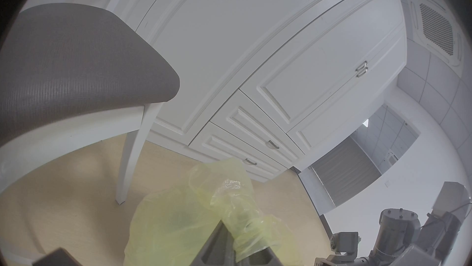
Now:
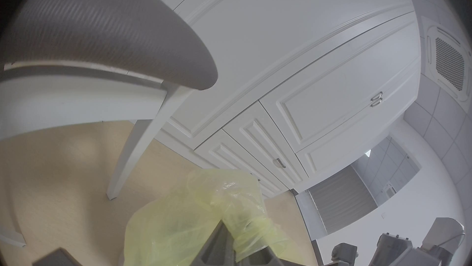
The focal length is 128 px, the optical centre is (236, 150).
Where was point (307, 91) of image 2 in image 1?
[286, 71]
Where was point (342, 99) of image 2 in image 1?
[324, 73]
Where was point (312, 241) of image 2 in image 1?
[320, 216]
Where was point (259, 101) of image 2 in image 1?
[240, 89]
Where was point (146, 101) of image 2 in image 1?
[129, 118]
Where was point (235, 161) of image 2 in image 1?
[229, 149]
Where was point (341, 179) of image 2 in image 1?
[342, 151]
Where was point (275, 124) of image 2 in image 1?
[260, 108]
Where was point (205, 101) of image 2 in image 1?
[188, 99]
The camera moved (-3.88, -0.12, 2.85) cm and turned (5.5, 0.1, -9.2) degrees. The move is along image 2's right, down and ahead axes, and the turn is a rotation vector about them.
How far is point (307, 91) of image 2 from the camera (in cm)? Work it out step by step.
In image 1: (286, 71)
Lens distortion: too large to triangulate
Estimated depth ≈ 43.5 cm
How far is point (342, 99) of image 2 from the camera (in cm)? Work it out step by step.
In image 1: (324, 73)
Lens distortion: too large to triangulate
Estimated depth ≈ 46.2 cm
